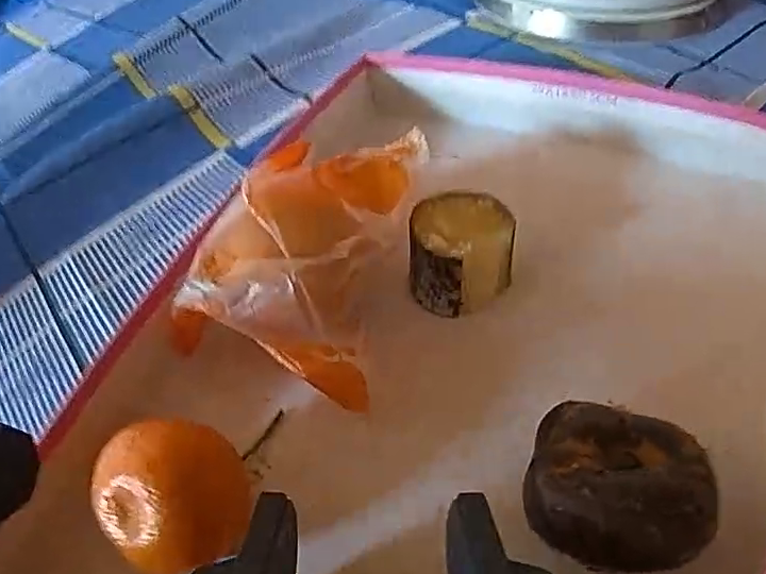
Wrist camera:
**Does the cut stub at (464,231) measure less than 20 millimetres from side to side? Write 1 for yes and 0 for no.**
0

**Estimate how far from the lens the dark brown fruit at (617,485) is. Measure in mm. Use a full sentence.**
The image puts the dark brown fruit at (617,485) at a depth of 131 millimetres.

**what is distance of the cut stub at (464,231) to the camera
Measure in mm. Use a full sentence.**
The distance from the camera to the cut stub at (464,231) comes out to 194 millimetres.

